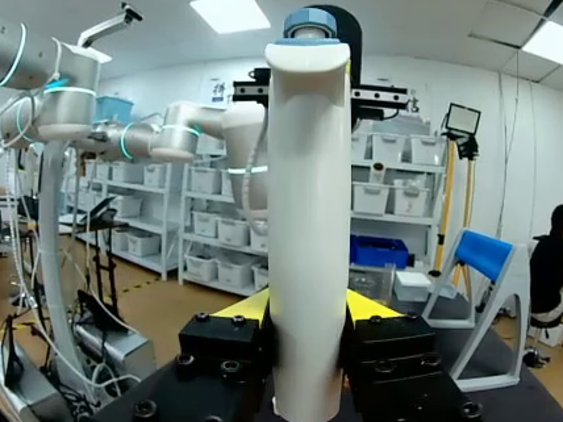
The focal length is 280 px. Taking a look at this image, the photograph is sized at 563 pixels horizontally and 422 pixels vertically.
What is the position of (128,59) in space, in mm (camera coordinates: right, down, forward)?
(-2225, -2047, 3046)

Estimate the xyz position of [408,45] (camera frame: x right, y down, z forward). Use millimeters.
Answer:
(1228, -1636, 2178)

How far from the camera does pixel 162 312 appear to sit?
2.040 metres

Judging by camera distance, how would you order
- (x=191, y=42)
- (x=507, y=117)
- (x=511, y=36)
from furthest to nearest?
(x=191, y=42)
(x=507, y=117)
(x=511, y=36)

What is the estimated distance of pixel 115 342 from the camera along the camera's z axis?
3.214 feet

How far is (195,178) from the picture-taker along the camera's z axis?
2.599m

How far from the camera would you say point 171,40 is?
2.584 meters

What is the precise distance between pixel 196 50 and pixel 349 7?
1944 mm

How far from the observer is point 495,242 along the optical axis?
39.3cm

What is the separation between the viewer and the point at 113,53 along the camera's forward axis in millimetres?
2802

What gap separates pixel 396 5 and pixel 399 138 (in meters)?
1.134

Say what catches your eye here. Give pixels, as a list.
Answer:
- white plastic pipette (308,214)

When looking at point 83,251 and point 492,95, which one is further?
point 83,251

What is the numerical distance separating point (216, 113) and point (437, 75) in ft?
8.647

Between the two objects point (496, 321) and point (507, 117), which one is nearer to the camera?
point (496, 321)

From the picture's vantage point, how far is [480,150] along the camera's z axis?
88.08 inches

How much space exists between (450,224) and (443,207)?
2.295 ft

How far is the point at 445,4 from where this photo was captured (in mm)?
1406
